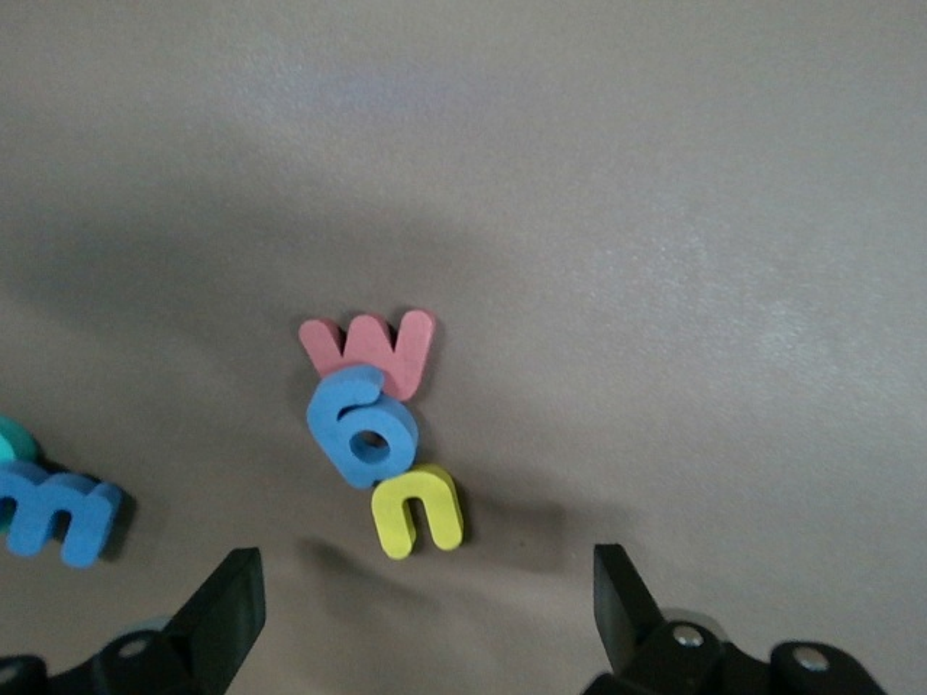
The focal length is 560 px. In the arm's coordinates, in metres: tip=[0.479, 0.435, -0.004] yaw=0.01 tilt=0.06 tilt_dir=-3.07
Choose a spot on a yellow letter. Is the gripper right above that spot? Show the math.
Yellow letter: pixel (426, 484)
Spot straight below the gripper: (430, 551)
Error right in the picture ≈ 0.000 m
Error up in the picture ≈ 0.023 m
Picture right, in the arm's axes = (cos(yaw), sin(yaw)) = (cos(0.01), sin(0.01)) = (1.000, 0.010)
Picture up, in the arm's axes = (-sin(yaw), cos(yaw)) = (-0.010, 1.000)
Move = error right · picture right + error up · picture up = 0.000 · (1.000, 0.010) + 0.023 · (-0.010, 1.000) = (0.000, 0.023) m
Target = tip + move = (0.479, 0.435) + (0.000, 0.023) = (0.479, 0.458) m
Length of the move = √(0.000² + 0.023²) = 0.023 m
Lined up (within 0.02 m)? 0.023 ≥ 0.02, so no
